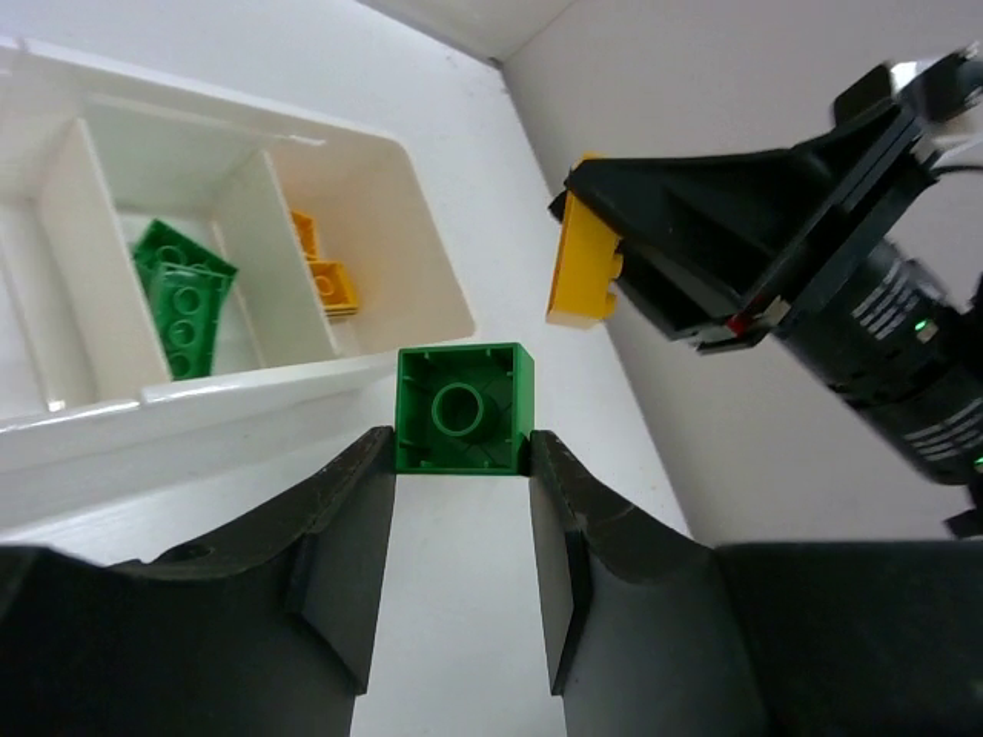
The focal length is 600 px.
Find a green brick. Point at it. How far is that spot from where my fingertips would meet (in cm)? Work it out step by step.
Where the fingertips would meet: pixel (471, 442), depth ≈ 14.9 cm
Green brick: pixel (466, 399), depth ≈ 15.9 cm
Forward = object depth - fingertip depth = 15.9 - 14.9 = 1.0 cm
Right of the fingertips ≈ -0.2 cm
Down from the fingertips ≈ -1.0 cm
Total distance = √(forward² + right² + down²) = √(1.0² + (-0.2)² + (-1.0)²) = 1.4 cm
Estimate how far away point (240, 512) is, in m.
0.308
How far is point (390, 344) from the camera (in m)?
0.390
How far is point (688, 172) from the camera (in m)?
0.228
